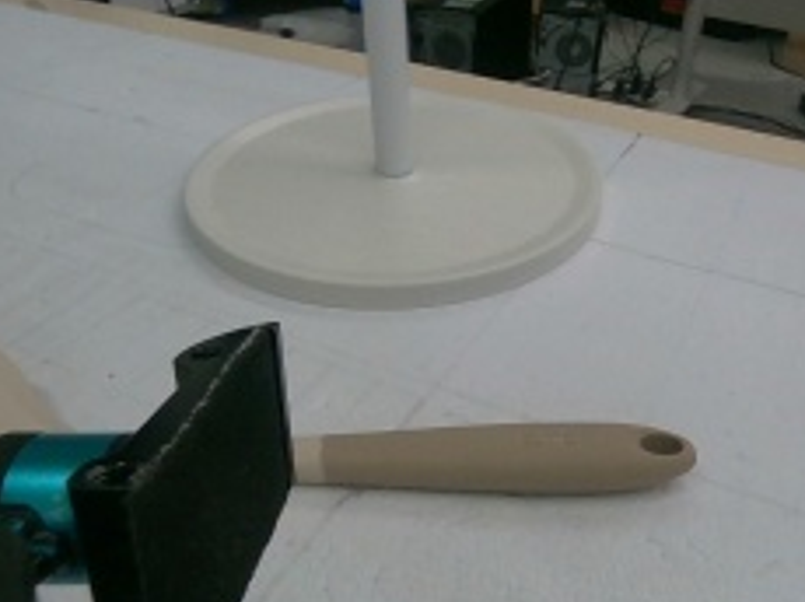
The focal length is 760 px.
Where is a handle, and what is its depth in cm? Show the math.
Pixel: (502, 456)
Edges: (495, 425), (495, 491)
Size in the image = 491 − 425 = 66 px
Physical size ≈ 2.0 cm
Depth = focal length × physical size / size in the image = 760 × 2.0 / 66 = 23.0 cm
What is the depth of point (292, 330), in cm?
30.2
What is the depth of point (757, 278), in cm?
34.0
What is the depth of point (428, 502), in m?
0.237
